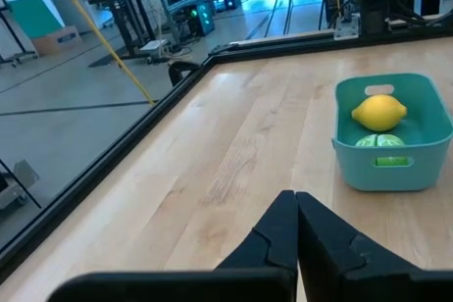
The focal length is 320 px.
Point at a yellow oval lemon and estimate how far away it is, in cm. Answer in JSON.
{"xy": [378, 113], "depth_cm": 35.3}
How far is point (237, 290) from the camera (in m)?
0.036
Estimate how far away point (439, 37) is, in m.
0.611
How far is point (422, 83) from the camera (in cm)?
34.7
